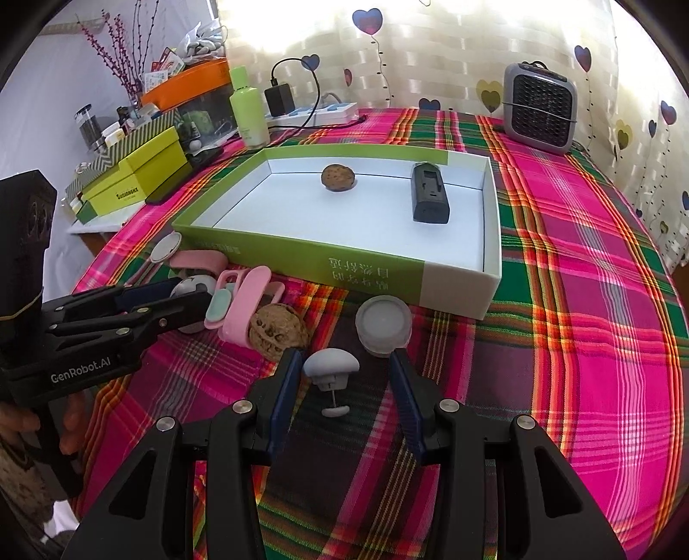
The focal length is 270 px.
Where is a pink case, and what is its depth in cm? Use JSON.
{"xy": [257, 282], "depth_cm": 14.4}
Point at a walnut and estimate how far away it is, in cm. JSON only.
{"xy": [276, 327], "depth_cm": 12.3}
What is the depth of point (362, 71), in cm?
41.7
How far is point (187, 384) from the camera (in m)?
0.133
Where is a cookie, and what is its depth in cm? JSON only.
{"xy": [338, 178], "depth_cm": 21.7}
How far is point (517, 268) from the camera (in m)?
0.147
